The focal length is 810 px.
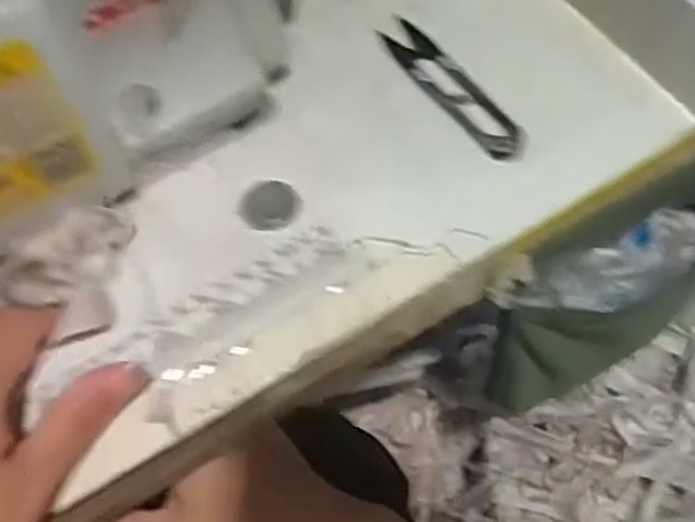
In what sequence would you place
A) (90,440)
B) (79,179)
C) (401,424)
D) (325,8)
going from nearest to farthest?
(90,440) → (79,179) → (325,8) → (401,424)

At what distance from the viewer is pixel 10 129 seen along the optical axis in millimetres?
308

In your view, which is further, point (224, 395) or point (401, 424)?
point (401, 424)

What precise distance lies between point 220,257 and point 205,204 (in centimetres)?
2.9

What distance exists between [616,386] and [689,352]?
66 millimetres

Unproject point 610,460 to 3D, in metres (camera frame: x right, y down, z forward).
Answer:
(0.222, 0.169, 0.686)

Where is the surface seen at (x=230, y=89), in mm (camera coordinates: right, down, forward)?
(-54, -80, 379)

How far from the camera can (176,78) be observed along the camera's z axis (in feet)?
1.188

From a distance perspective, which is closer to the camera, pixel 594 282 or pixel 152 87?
pixel 152 87

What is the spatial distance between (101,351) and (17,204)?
0.219ft

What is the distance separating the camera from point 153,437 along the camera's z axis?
12.49 inches

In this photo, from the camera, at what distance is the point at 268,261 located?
1.161ft

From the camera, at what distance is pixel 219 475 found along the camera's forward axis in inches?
14.22

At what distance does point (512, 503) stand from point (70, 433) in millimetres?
498

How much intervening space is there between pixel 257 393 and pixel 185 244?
78mm

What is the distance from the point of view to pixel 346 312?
1.103ft

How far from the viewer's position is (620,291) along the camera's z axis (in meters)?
0.421

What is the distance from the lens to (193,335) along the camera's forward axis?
1.109 feet

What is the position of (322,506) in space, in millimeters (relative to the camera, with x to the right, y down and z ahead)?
(-11, 108, 362)

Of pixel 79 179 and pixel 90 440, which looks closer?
pixel 90 440

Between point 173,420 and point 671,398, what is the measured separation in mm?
476

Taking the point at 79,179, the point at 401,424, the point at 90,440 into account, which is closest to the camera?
the point at 90,440

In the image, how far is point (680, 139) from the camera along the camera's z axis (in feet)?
1.222
